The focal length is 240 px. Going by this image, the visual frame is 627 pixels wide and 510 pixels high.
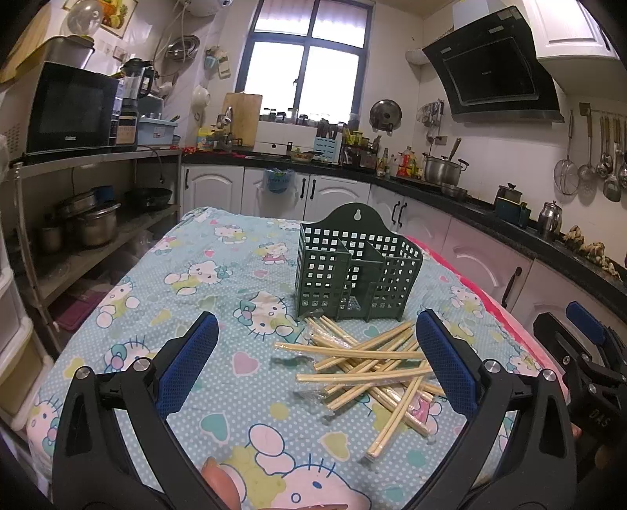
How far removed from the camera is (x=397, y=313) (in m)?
0.363

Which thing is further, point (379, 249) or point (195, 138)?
point (195, 138)

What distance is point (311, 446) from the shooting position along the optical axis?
6.19 inches

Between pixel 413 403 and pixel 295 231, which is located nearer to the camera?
pixel 413 403

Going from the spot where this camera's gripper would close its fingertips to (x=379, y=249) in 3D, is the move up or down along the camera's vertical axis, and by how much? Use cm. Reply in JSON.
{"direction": "up", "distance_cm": 3.5}

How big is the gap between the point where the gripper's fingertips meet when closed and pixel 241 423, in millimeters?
140

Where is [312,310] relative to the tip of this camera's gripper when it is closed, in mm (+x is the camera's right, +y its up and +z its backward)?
(0, -51, -203)

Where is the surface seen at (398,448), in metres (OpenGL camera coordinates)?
(0.078, -0.181, -0.155)

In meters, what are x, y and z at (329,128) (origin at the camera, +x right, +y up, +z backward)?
(0.138, 1.020, -1.859)

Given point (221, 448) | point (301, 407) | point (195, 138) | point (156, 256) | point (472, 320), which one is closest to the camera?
point (221, 448)

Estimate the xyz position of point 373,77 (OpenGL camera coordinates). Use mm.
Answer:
(542, 1549, -1722)

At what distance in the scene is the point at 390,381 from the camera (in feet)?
0.744

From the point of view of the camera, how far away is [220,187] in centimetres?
138.9

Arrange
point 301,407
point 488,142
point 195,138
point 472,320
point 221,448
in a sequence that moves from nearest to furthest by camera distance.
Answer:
point 221,448
point 301,407
point 472,320
point 488,142
point 195,138

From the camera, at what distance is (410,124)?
1.861 m

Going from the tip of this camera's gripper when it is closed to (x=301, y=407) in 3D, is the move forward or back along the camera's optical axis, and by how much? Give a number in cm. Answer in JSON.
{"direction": "forward", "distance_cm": 6.7}

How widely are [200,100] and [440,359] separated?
1.985 metres

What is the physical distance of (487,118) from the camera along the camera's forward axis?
104.2 cm

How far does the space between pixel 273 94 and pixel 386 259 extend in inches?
80.56

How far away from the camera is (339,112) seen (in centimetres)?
189.4

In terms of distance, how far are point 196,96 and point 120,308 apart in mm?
1751

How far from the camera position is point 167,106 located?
1.305 metres

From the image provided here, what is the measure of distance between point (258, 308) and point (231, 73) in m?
2.072

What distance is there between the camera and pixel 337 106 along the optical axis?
6.152 ft

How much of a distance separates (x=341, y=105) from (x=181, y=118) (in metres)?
1.345

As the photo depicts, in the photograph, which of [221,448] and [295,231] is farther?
[295,231]

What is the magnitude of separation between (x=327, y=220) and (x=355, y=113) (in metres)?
1.942
